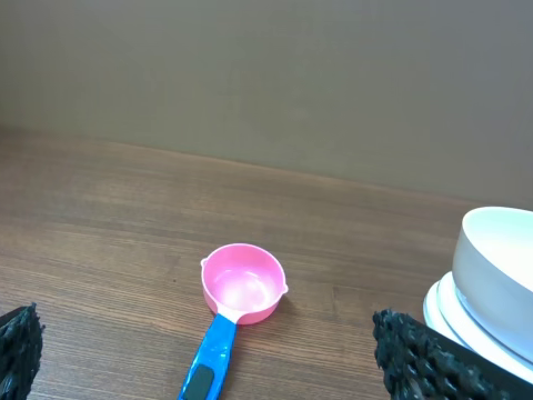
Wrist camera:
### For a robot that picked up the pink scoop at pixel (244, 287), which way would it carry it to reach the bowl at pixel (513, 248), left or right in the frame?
Right

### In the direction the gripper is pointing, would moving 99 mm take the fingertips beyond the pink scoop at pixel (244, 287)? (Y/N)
N

